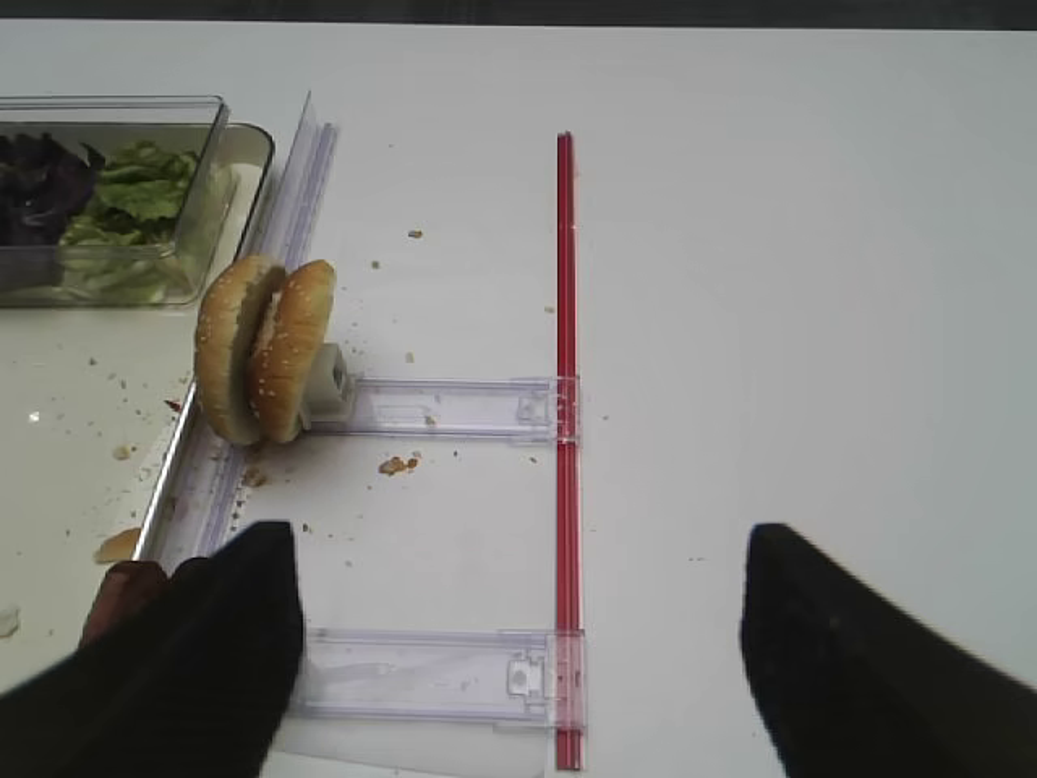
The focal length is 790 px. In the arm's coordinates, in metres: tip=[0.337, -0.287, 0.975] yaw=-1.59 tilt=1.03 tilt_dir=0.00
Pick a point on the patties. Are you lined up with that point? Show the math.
Patties: at (122, 592)
Going straight down, the gripper lands: below the image
Error right in the image ≈ -0.152 m
Error up in the image ≈ 0.066 m
Image right, in the arm's axes = (cos(yaw), sin(yaw)) = (cos(-1.59), sin(-1.59)) = (-0.019, -1.000)
Image up, in the arm's axes = (-sin(yaw), cos(yaw)) = (1.000, -0.019)
Move = error right × image right + error up × image up = -0.152 × (-0.019, -1.000) + 0.066 × (1.000, -0.019) = (0.069, 0.151) m
Goal = tip + move = (0.337, -0.287) + (0.069, 0.151) = (0.406, -0.136) m
Distance to move = √(0.069² + 0.151²) = 0.166 m
Lined up (within 0.02 m)? 0.166 ≥ 0.02, so no
